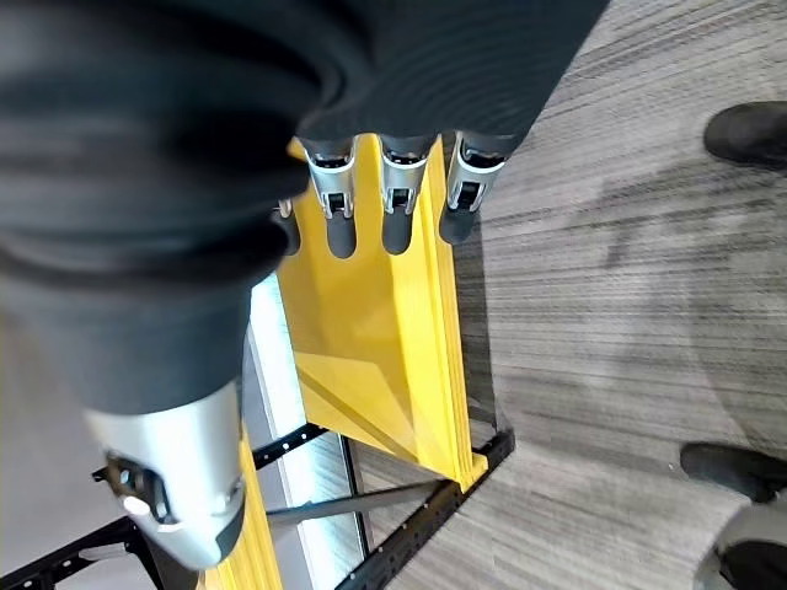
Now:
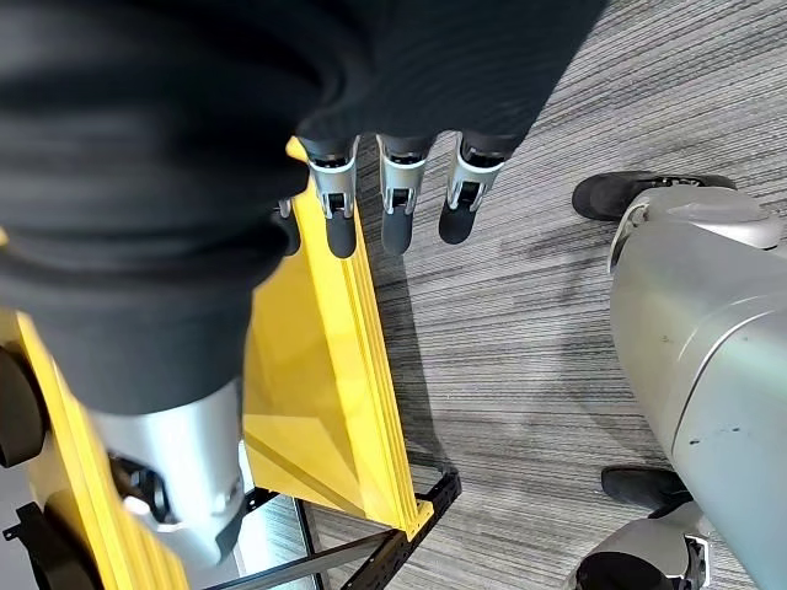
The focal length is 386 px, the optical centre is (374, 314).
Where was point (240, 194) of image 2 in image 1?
on the gripper
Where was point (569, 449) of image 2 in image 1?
[647, 419]
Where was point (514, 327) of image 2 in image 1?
[604, 282]
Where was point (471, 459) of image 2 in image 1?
[530, 418]
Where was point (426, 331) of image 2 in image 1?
[496, 281]
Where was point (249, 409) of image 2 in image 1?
[303, 350]
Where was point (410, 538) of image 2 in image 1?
[463, 490]
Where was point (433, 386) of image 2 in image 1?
[497, 341]
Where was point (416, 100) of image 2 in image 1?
on the gripper
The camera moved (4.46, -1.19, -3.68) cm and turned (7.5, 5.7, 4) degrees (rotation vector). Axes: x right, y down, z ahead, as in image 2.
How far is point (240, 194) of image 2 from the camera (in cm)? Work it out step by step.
Same point in image 1: it moves with the camera, so can't triangulate
Depth by eye: about 5.3 cm
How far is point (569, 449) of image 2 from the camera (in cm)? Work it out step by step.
Same point in image 1: (647, 419)
Lens distortion: small
With the camera's turn undone = (647, 419) rotated by (-7.5, -5.7, -4) degrees = (611, 449)
Disparity in x = 611 - 569 = 42 px
Pixels from centre = 611 - 374 = 237 px
Depth = (focal length * move right - pixels from centre * move ahead) / disparity = (386 * 4.46 - 237 * (-3.68)) / 42 = (1721.56 - (-872.16)) / 42 = 2593.72 / 42 = 61.8 cm
